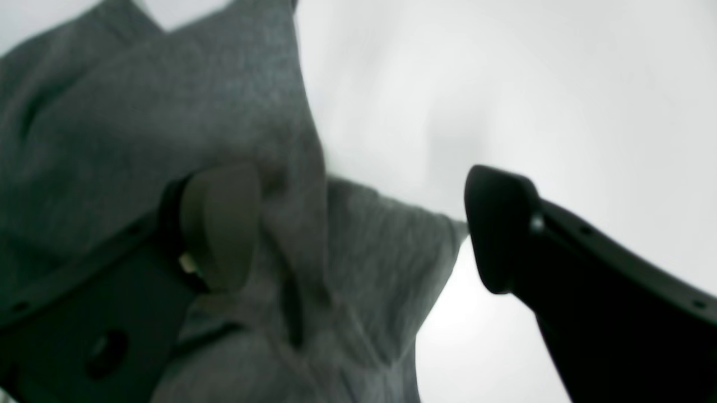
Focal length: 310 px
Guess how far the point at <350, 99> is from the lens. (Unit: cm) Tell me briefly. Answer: Estimated at 21.3 centimetres.
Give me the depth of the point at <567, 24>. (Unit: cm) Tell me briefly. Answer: 25.3 centimetres, roughly.
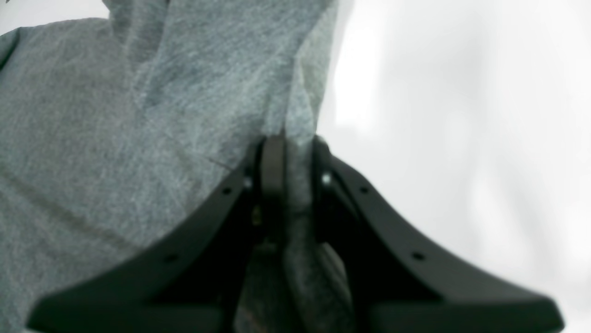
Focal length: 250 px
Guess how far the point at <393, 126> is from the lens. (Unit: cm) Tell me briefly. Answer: Estimated at 13.4 centimetres.
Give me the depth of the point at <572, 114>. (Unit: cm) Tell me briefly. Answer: 10.9 centimetres, roughly.
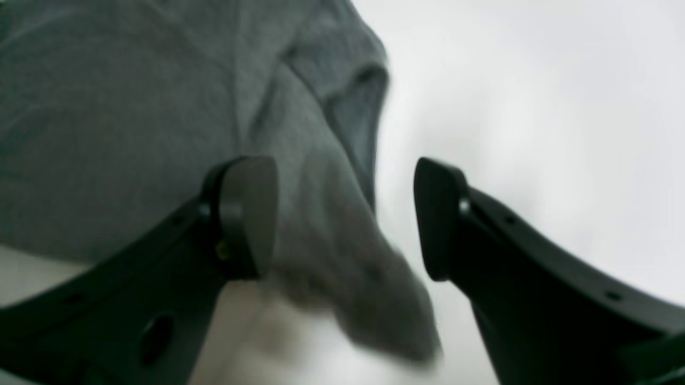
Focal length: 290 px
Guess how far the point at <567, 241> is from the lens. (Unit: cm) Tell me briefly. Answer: Estimated at 19.3 centimetres.
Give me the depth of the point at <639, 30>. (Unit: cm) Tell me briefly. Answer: 21.2 centimetres, roughly.
